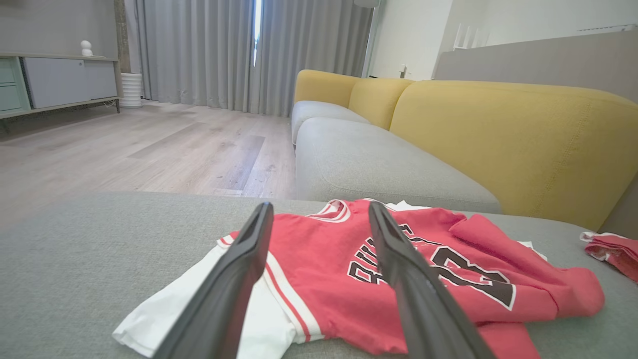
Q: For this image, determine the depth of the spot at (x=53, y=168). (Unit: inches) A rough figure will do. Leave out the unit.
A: 45
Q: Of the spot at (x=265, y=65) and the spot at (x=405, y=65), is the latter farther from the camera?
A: Nope.
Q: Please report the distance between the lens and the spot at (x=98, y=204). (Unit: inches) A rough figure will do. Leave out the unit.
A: 13
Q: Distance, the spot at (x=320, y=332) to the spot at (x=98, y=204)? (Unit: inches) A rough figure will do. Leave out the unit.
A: 14
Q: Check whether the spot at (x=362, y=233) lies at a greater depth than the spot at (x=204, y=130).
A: Nope.
